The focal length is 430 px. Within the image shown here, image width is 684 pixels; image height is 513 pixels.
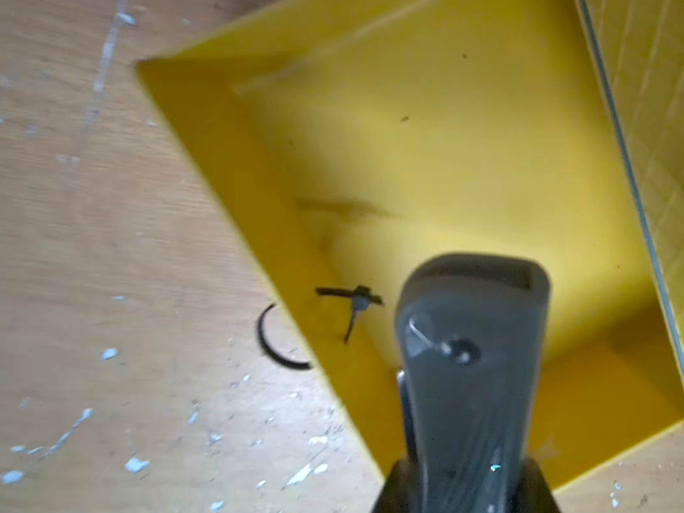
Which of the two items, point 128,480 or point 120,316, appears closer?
point 120,316

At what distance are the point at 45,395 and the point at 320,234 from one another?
0.448ft

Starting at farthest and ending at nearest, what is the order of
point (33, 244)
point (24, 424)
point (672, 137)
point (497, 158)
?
1. point (24, 424)
2. point (33, 244)
3. point (497, 158)
4. point (672, 137)

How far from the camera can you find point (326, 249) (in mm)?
204

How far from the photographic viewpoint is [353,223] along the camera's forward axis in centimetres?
19.9

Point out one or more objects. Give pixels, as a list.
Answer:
- open drawer [222,144]
- pale knife [468,376]

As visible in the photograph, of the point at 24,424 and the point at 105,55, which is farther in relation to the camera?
the point at 24,424

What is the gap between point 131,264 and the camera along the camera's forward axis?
21.3 cm

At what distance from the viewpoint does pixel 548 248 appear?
0.194 meters

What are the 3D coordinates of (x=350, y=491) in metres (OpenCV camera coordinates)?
(0.007, 0.114, 0.238)

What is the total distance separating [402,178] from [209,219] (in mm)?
84

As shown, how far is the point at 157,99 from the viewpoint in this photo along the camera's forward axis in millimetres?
137

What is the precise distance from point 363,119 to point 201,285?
0.325 feet

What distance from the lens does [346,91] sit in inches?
7.27

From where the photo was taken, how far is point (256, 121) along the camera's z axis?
19.1cm

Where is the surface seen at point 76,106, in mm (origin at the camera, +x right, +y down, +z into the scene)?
(-99, -56, 197)

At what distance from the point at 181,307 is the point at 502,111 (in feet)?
0.539

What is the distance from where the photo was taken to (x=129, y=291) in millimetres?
216
